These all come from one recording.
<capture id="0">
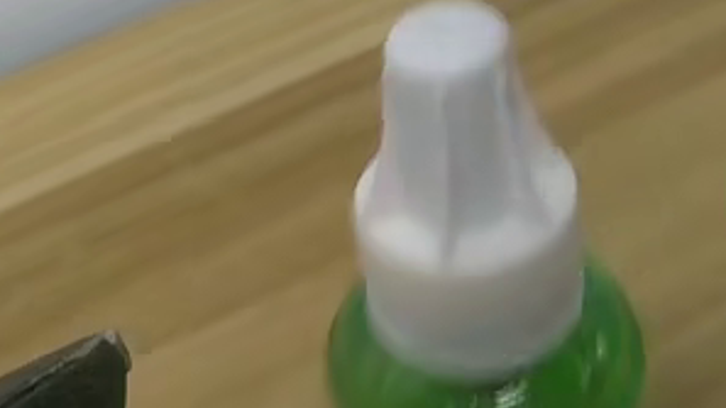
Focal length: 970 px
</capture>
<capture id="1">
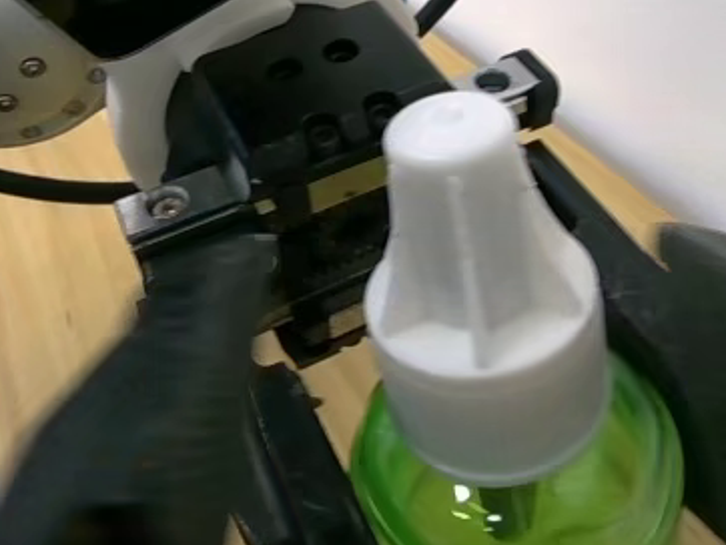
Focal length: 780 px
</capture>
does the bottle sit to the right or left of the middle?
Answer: right
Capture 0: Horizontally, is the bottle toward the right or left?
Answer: right
